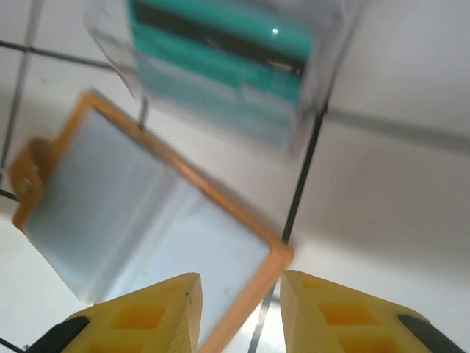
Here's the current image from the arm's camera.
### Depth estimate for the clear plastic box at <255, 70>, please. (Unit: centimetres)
Approx. 12.1 cm

